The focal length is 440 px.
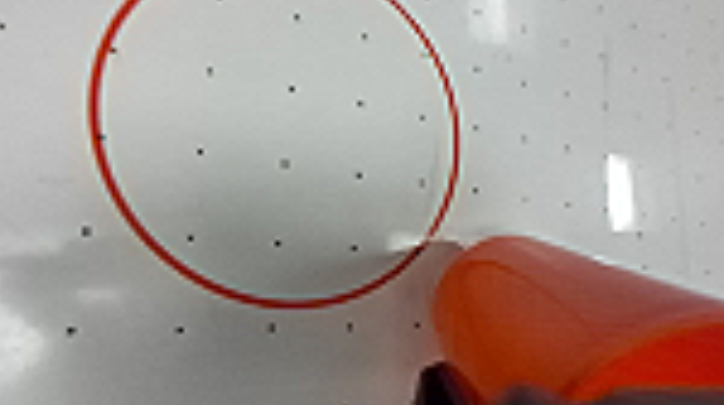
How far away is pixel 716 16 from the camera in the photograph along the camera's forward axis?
0.881 ft

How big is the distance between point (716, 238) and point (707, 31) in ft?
0.423

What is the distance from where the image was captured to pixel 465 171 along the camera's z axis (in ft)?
0.561

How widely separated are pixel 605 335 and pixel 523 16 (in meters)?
0.158

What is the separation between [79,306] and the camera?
0.117 m

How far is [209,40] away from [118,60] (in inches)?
1.05

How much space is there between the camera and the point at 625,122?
21.6cm

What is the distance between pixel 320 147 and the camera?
149 mm

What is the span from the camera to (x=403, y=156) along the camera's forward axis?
160mm

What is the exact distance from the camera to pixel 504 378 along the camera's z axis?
3.94 inches

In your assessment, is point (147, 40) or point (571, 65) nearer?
point (147, 40)

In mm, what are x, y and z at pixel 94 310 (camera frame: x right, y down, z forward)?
(-70, 29, 118)

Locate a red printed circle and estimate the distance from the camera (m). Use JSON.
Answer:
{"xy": [272, 137], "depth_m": 0.143}

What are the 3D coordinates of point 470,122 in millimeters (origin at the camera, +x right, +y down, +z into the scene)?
(44, -32, 175)

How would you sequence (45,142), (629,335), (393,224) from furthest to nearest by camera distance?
(393,224) → (45,142) → (629,335)

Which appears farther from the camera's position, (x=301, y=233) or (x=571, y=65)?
(x=571, y=65)

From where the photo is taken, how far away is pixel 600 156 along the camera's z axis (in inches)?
8.06
